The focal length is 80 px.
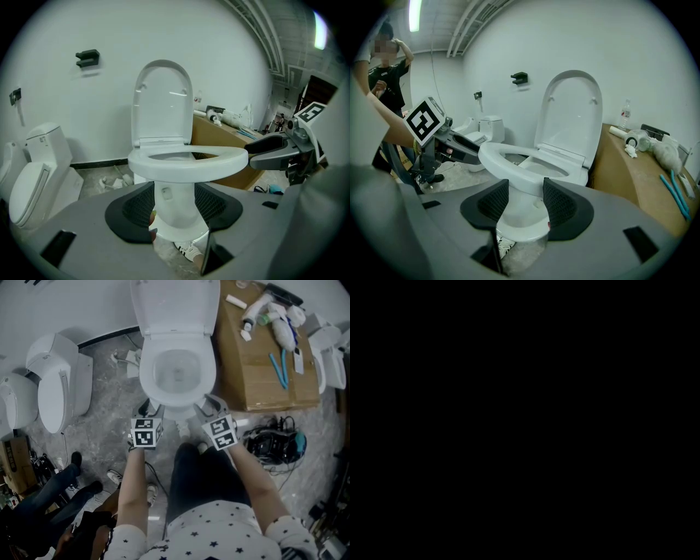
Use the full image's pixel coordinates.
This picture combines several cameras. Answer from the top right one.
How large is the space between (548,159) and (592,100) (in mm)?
412

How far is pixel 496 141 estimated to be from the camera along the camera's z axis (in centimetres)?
104.3

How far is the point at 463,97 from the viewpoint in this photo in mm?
1905

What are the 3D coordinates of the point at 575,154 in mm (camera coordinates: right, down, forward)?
(302, 89, 449)

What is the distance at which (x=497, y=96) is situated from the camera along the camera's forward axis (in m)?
1.14

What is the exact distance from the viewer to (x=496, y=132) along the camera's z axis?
1002mm

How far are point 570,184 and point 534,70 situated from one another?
3.178 ft

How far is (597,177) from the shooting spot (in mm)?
292

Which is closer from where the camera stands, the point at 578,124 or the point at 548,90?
the point at 578,124

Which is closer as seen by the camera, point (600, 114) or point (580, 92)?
point (600, 114)

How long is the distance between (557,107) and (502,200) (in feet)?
1.77

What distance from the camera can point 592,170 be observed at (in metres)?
0.39

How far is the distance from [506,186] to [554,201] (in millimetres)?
61

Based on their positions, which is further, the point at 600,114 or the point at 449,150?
the point at 600,114

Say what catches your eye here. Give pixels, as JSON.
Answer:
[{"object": "seat", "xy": [514, 164]}]

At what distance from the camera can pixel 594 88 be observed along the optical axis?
0.32 meters

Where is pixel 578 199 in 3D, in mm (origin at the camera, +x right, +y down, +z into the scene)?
(44, 50, 52)

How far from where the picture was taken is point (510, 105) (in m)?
1.05
